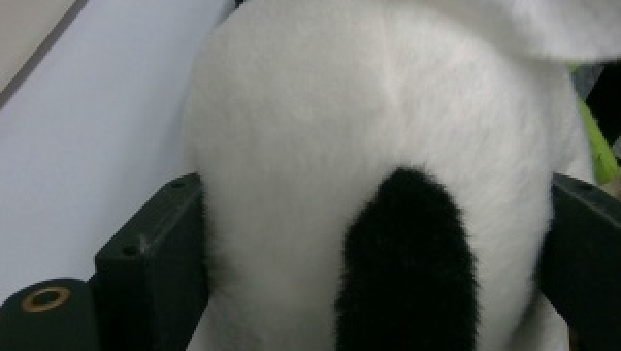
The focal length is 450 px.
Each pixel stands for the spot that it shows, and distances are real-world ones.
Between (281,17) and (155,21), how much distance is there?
0.641ft

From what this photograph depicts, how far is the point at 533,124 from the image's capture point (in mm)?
89

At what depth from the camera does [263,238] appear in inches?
3.65

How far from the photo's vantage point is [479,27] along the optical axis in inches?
3.48

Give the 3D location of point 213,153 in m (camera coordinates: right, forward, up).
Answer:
(-0.020, 0.096, 0.005)

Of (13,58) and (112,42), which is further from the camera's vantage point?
(112,42)

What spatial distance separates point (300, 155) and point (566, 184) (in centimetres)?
5.6

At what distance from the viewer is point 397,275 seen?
0.078 meters

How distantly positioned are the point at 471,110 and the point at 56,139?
20.5 cm

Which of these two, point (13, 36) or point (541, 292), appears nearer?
point (541, 292)

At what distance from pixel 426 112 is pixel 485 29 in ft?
0.076

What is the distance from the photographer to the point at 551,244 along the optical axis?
0.293 feet

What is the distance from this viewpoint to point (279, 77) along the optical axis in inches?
3.48

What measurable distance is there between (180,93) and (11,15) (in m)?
0.081

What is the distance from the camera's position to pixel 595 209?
0.077 m

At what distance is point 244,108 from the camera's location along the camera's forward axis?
3.60 inches

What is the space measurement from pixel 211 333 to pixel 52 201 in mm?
138

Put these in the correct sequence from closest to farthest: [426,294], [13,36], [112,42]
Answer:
[426,294]
[13,36]
[112,42]

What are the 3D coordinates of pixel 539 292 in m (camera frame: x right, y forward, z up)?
(0.049, 0.093, -0.025)

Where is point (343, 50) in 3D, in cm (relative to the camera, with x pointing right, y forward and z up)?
(0.6, 8.5, 2.4)

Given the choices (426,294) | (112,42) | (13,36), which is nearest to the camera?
(426,294)

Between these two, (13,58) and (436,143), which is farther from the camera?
(13,58)

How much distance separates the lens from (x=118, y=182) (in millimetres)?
214
